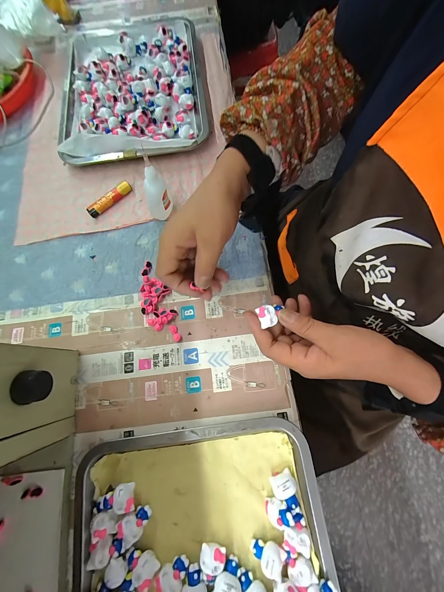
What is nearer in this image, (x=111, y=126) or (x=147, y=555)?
(x=147, y=555)

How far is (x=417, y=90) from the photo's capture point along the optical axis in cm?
16.5

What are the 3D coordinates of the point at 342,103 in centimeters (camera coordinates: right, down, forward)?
(13.5, -21.5, 25.6)

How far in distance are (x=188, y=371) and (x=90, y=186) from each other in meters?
0.353

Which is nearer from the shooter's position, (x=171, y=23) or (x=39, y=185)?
(x=39, y=185)

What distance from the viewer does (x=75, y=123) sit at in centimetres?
41.6

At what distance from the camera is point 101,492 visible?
263 mm

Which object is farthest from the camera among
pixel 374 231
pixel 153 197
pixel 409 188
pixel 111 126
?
pixel 111 126

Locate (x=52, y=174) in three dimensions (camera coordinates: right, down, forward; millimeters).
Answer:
(-301, -216, 406)

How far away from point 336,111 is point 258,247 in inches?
7.15

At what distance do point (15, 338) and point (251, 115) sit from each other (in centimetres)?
41.8

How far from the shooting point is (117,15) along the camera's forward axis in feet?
1.517

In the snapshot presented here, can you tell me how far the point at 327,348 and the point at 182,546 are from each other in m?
0.267

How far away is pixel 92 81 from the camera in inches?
16.84

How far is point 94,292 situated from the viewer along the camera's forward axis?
1.115 ft

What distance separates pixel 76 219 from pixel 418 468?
4.423 ft

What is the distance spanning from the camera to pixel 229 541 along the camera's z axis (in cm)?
24.9

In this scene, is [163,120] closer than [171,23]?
Yes

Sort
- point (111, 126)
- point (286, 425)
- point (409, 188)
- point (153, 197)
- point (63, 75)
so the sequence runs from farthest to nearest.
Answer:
point (63, 75) → point (111, 126) → point (153, 197) → point (286, 425) → point (409, 188)

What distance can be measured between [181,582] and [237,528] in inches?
2.74

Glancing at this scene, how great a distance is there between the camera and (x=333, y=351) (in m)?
0.223

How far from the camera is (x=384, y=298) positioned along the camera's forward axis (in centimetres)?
22.8

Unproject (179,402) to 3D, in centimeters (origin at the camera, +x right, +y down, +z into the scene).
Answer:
(-5.5, 13.6, 29.1)
